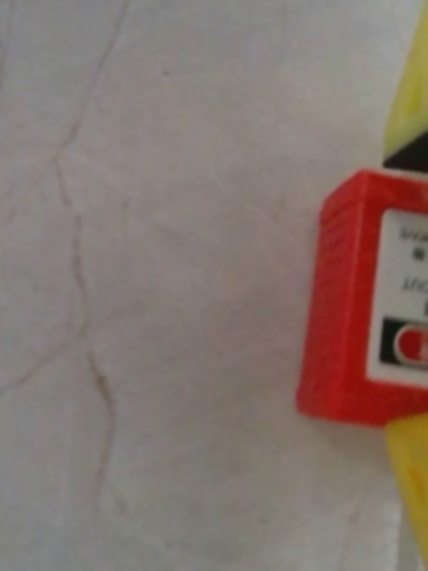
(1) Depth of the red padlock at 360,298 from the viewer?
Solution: 9.5 cm
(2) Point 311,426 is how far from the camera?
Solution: 11.1 cm
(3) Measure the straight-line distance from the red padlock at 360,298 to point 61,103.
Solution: 7.1 cm
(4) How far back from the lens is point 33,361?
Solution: 10.5 cm
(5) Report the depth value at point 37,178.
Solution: 11.1 cm
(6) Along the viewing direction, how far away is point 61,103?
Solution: 11.4 cm
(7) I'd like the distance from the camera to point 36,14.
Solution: 11.6 cm
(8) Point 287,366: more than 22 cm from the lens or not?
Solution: no
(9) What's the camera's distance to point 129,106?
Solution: 11.6 cm
